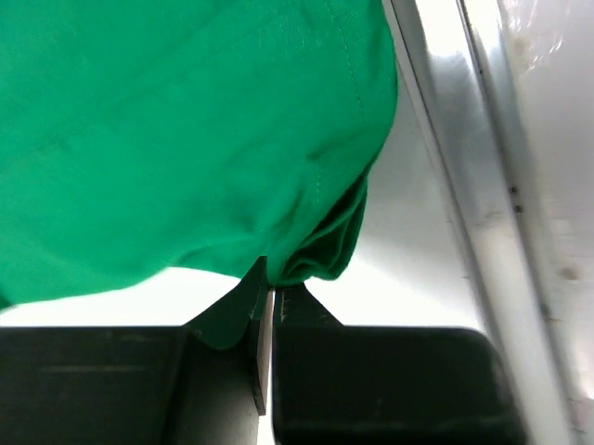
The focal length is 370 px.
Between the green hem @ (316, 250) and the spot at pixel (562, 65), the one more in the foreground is the spot at pixel (562, 65).
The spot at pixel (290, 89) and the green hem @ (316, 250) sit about 0.064 meters from each other.
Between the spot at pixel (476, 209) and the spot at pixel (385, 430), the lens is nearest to the spot at pixel (385, 430).
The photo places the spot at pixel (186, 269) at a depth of 0.226 meters.
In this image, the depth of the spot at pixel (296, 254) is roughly 0.134 meters.
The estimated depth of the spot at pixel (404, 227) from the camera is 0.152 meters.
